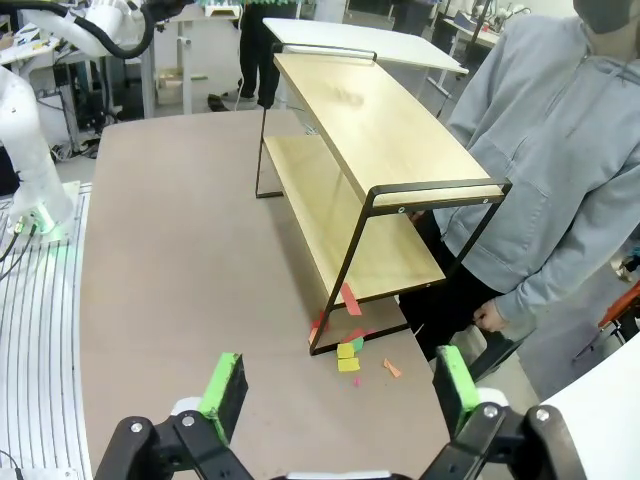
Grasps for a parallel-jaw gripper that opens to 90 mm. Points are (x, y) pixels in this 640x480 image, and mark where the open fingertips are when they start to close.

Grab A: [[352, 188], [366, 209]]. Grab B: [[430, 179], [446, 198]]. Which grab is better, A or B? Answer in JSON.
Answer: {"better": "B", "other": "slips"}

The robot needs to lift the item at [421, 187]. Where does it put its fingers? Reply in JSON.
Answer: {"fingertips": [[423, 173], [451, 205]]}

